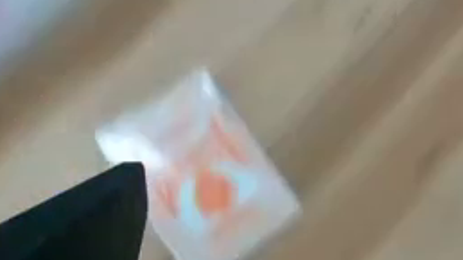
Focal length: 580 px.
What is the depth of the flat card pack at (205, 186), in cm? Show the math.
True size ~ 9.3 cm
Edges: (146, 101), (252, 252)
Apparent size = sqrt((252 - 146)**2 + (252 - 101)**2) = 184 px
Distance from the camera = focal length * true size / apparent size = 580 * 9.3 / 184 = 29.3 cm
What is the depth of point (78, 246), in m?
0.079
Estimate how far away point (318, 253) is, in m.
0.310
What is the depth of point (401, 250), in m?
0.320
